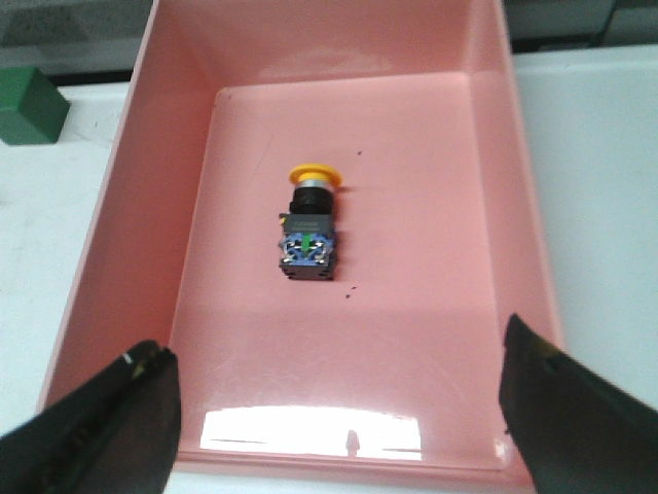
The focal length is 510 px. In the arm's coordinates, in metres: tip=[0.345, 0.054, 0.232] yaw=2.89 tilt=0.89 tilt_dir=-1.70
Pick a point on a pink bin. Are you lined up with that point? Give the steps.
Pink bin: pixel (314, 381)
Spot straight below the gripper: (396, 465)
Offset right in the picture ≈ -0.048 m
Offset up in the picture ≈ 0.049 m
Picture right, in the arm's axes = (cos(yaw), sin(yaw)) = (cos(2.89), sin(2.89)) = (-0.969, 0.249)
Picture up, in the arm's axes = (-sin(yaw), cos(yaw)) = (-0.249, -0.969)
Move = offset right × picture right + offset up × picture up = -0.048 × (-0.969, 0.249) + 0.049 × (-0.249, -0.969) = (0.034, -0.059) m
New position = tip + move = (0.345, 0.054) + (0.034, -0.059) = (0.379, -0.005) m
Distance to move = √(0.034² + (-0.059)²) = 0.068 m
Lined up (within 0.02 m)? 0.068 ≥ 0.02, so no
